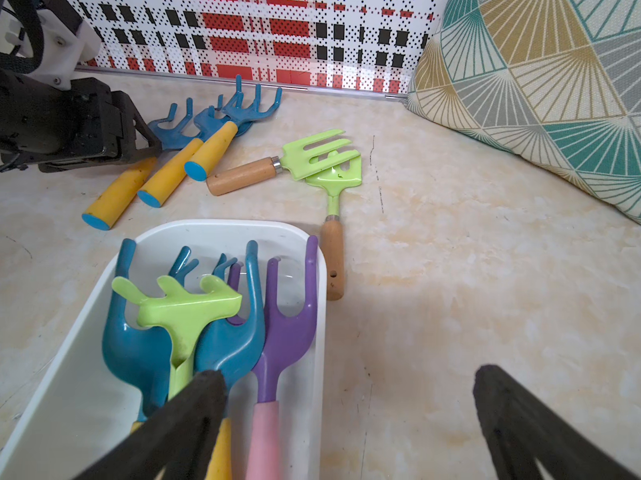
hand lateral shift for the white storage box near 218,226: 112 millimeters to the left
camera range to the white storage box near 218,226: 230 millimeters
